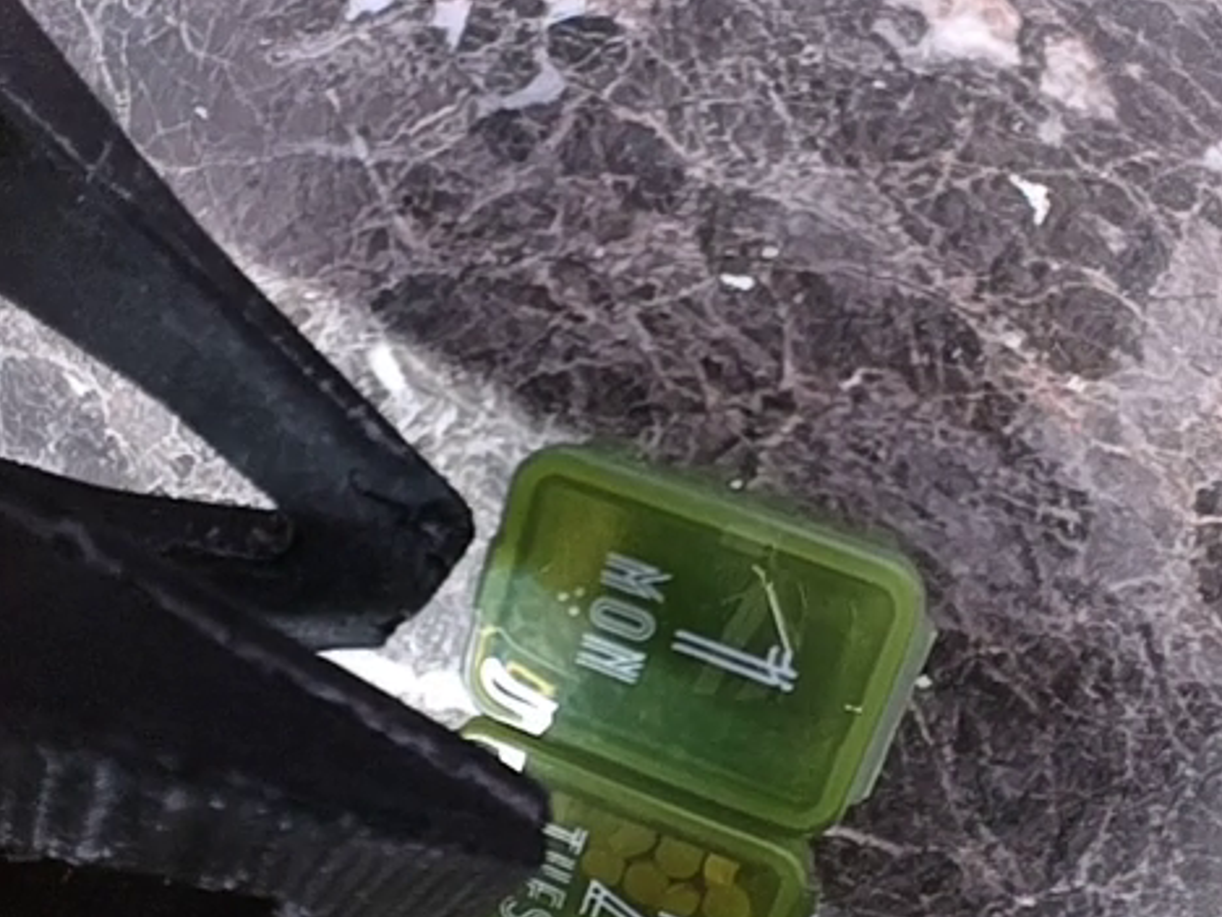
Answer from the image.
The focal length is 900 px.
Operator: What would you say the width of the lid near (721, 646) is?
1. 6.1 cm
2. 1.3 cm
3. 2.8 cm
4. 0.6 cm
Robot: 3
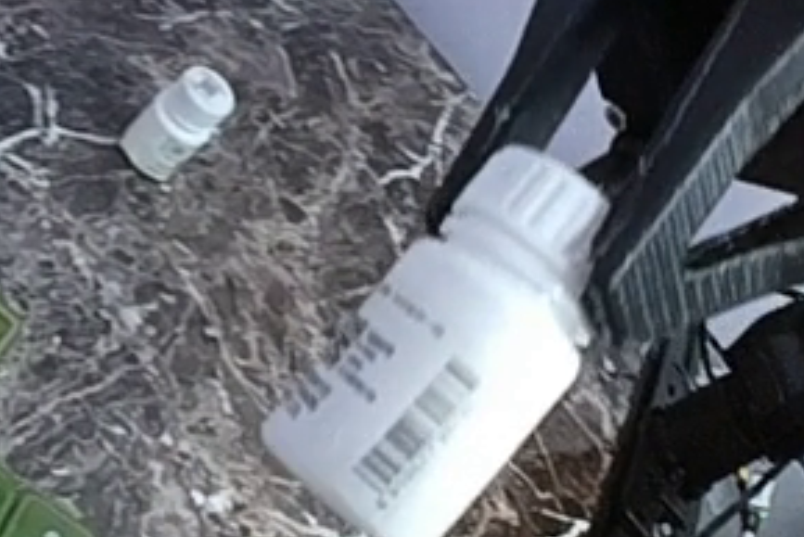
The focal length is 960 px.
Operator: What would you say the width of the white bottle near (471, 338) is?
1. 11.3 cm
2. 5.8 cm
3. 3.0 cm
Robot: 3
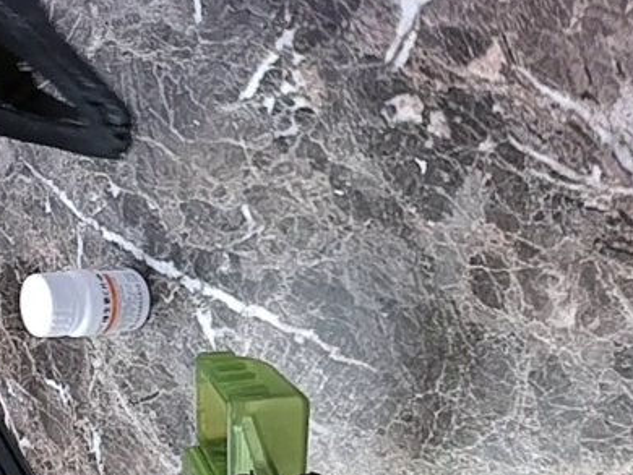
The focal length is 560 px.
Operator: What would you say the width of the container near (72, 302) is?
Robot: 3.0 cm
